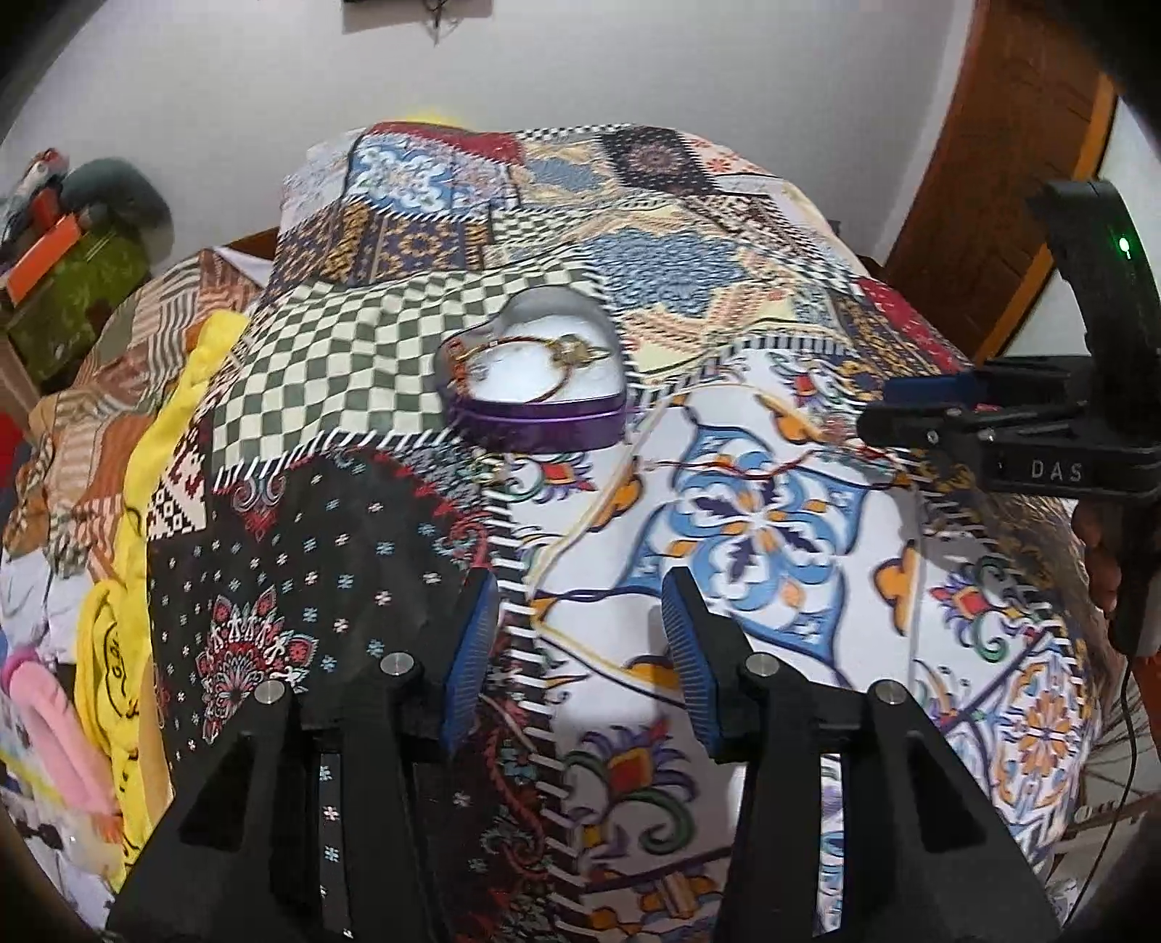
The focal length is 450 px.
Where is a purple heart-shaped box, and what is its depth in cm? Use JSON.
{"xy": [558, 423], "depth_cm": 20.5}
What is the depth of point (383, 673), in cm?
7.2
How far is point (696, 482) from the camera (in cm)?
17.6
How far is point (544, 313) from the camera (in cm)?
24.6
